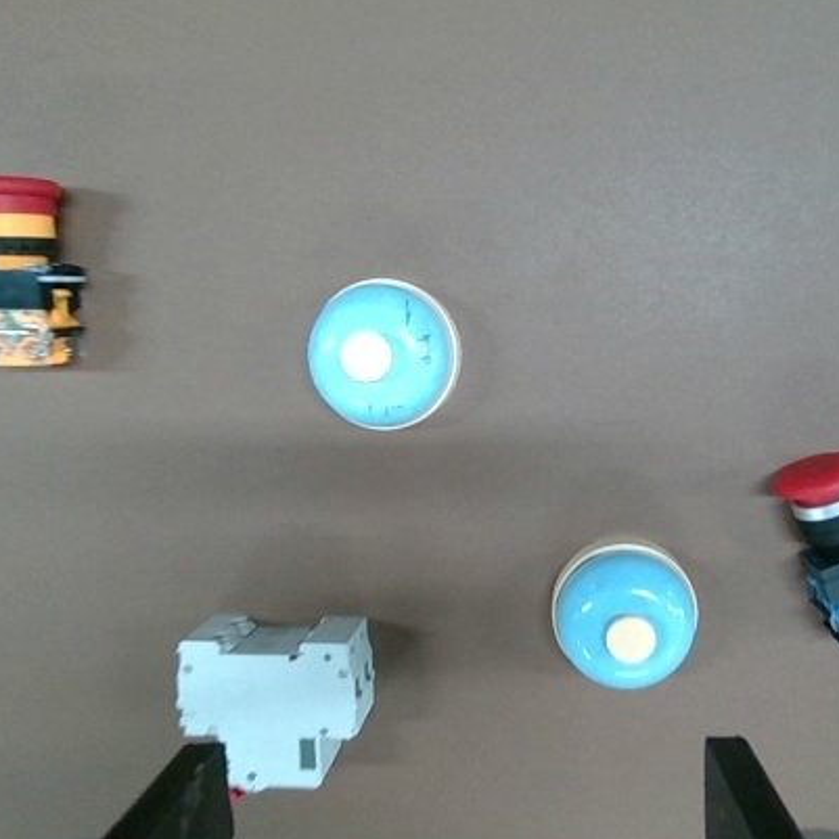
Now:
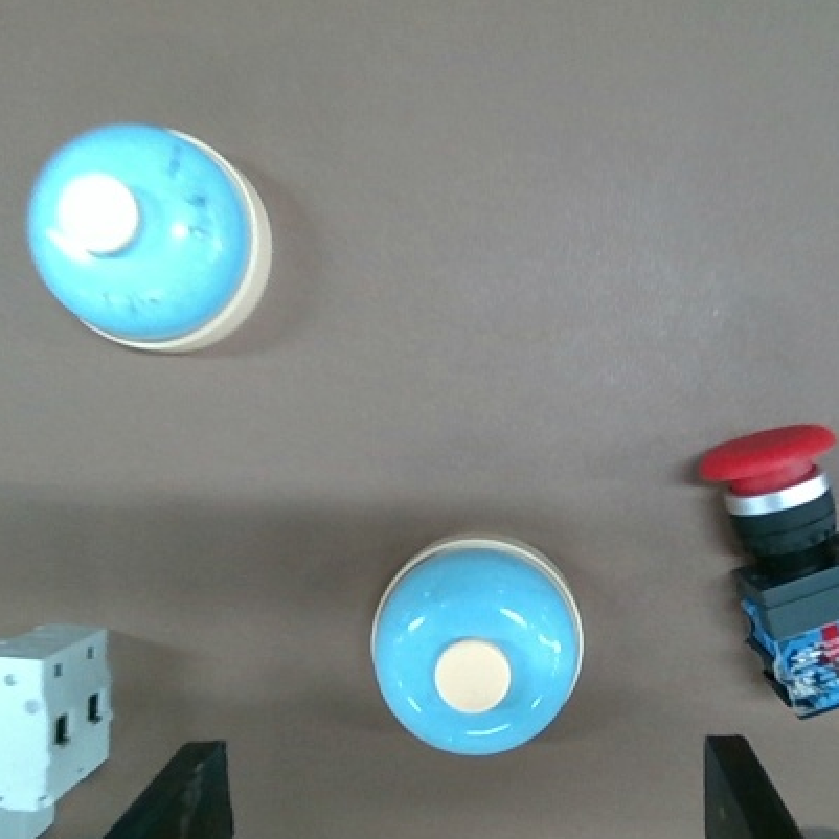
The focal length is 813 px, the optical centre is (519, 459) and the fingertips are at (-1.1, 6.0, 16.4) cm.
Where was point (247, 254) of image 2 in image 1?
[452, 363]
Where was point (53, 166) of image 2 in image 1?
[326, 318]
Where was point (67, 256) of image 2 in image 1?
[345, 383]
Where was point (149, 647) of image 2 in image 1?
[394, 627]
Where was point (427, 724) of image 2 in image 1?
[599, 670]
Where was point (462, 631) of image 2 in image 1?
[620, 610]
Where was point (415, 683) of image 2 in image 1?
[590, 644]
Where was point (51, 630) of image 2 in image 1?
[334, 621]
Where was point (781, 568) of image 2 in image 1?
[833, 554]
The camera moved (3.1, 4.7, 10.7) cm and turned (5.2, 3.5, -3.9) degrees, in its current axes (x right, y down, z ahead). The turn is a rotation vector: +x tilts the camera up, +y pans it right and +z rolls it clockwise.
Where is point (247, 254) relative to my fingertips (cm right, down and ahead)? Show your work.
Same point in image 1: (452, 363)
Lens distortion: small
Without the rotation = (452, 363) rotated by (-5.2, -3.5, 3.9) degrees = (407, 431)
Shift in y = 431 - 254 = 177 px
Pixels from centre = 431 - 459 = -28 px
Depth = (focal length × move down - pixels from centre × move ahead) / shift = (813 × 4.7 - (-28) × 10.7) / 177 = (3821.1 - (-299.6)) / 177 = 4120.7 / 177 = 23.3 cm
Right of the camera = (x - centre x) × depth / focal length = (247 - 519) × 23.3 / 813 = -7.8 cm
Down from the camera = (y - centre y) × depth / focal length = (254 - 459) × 23.3 / 813 = -5.9 cm
From the fingertips = (right, down, depth) - fingertips = (-7.8, -5.9, 23.3) - (-1.1, 6.0, 16.4) = (-6.7, -11.9, 6.9) cm
Is that point where the fingertips would close? no
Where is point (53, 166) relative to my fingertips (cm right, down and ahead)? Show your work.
Same point in image 1: (326, 318)
Lens distortion: small
Without the rotation = (326, 318) rotated by (-5.2, -3.5, 3.9) degrees = (283, 377)
Shift in x = 283 - 53 = 230 px
Pixels from centre = 283 - 519 = -236 px
Depth = (focal length × move right - pixels from centre × move ahead) / shift = (813 × 3.1 - (-236) × 10.7) / 230 = (2520.3 - (-2525.2)) / 230 = 5045.5 / 230 = 21.9 cm
Right of the camera ≈ -12.7 cm
Down from the camera ≈ -8.0 cm
From the fingertips = (right, down, depth) - fingertips = (-12.7, -8.0, 21.9) - (-1.1, 6.0, 16.4) = (-11.6, -14.0, 5.5) cm
Is that point where the fingertips would close? no
